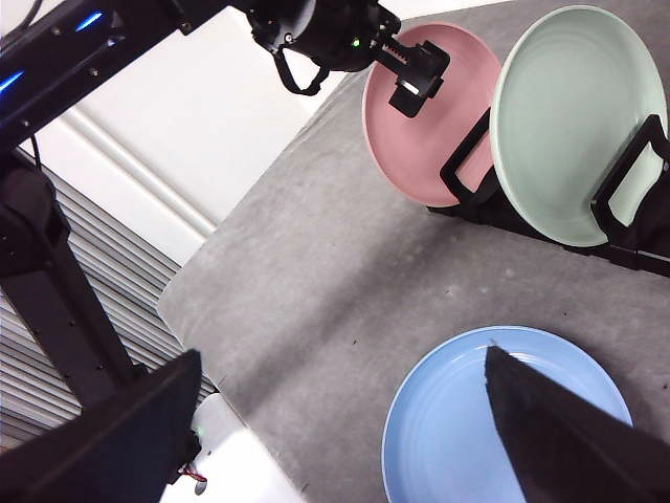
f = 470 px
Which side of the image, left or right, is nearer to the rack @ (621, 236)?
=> right
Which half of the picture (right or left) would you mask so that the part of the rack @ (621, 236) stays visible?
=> left
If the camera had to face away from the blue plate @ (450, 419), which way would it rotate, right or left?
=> left
